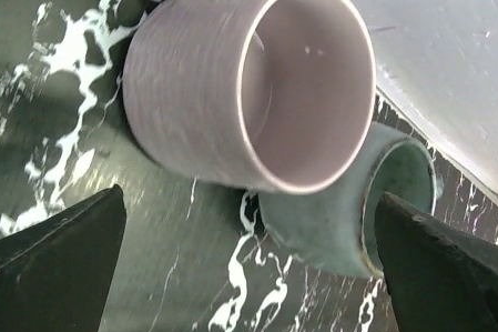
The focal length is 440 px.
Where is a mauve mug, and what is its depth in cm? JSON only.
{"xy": [250, 81], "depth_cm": 26.8}
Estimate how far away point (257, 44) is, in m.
0.271
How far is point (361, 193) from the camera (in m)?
0.223
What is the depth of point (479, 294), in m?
0.077
